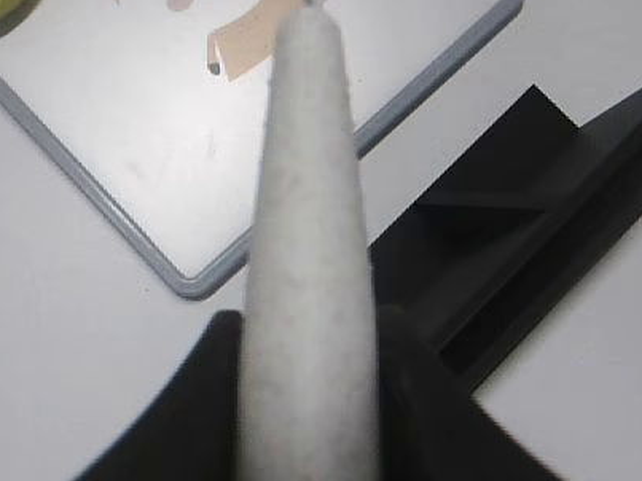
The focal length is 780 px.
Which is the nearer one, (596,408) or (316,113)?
(316,113)

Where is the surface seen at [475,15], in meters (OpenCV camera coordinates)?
(0.073, -0.106, 0.365)

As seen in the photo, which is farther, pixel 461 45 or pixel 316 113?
pixel 461 45

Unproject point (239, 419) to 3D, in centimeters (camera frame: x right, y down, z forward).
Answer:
(-1.0, 2.1, 9.4)

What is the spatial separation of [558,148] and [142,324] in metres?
0.20

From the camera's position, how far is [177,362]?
13.61 inches

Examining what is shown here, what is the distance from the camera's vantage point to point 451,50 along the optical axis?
1.184 ft

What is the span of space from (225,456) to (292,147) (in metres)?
0.04

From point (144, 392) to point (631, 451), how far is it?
0.714 ft

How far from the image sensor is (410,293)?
13.38 inches

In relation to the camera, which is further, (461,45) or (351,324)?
(461,45)

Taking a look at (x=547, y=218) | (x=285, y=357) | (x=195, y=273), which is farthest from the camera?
(x=195, y=273)

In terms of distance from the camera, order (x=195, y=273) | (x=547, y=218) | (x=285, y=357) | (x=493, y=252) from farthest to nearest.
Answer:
(x=195, y=273)
(x=493, y=252)
(x=547, y=218)
(x=285, y=357)

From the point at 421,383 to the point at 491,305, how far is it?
15.7 centimetres

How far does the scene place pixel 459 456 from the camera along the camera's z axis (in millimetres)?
80

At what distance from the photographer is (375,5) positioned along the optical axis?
362mm

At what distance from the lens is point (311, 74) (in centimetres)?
11.2

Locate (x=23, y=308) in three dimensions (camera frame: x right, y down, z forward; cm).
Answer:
(-13.0, 2.9, 34.3)

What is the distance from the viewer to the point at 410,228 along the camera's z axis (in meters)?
0.35

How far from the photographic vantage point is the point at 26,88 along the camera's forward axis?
0.35 meters

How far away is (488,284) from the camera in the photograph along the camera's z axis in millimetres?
234

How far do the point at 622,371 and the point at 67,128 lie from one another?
273mm

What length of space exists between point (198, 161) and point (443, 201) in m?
0.11
